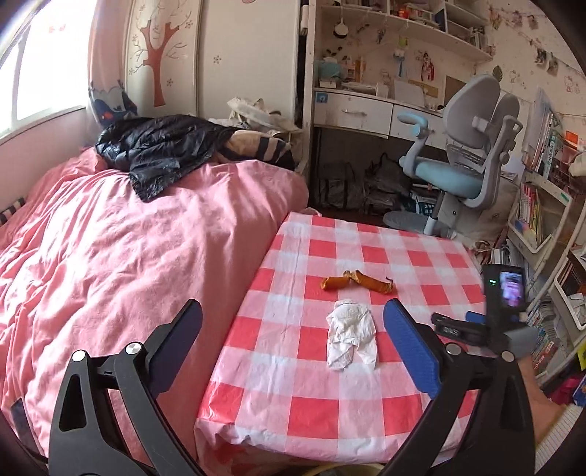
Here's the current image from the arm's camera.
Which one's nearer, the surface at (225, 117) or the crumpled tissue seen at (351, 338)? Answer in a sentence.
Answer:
Looking at the surface at (225, 117) and the crumpled tissue seen at (351, 338), the camera sits closer to the crumpled tissue seen at (351, 338).
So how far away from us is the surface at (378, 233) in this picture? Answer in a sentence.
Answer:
The camera's distance to the surface at (378, 233) comes out to 51.5 centimetres.
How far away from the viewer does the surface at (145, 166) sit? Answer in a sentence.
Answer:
In this image, the depth of the surface at (145, 166) is roughly 63.1 centimetres.
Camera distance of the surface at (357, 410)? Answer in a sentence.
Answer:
The image puts the surface at (357, 410) at a depth of 19.9 centimetres.
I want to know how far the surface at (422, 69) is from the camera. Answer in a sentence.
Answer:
The range from the camera to the surface at (422, 69) is 108.3 centimetres.
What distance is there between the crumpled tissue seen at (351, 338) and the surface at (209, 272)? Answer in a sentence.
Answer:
The crumpled tissue seen at (351, 338) and the surface at (209, 272) are 22.9 centimetres apart.
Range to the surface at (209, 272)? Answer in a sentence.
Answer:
The camera sees the surface at (209, 272) at a depth of 32.7 centimetres.
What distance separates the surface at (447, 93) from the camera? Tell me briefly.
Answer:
The surface at (447, 93) is at a depth of 112.5 centimetres.
